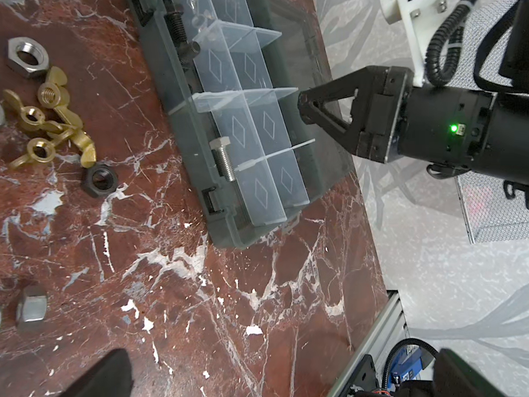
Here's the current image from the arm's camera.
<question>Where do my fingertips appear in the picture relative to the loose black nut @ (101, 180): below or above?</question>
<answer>Below</answer>
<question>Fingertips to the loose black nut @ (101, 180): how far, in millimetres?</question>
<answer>Approximately 237 millimetres</answer>
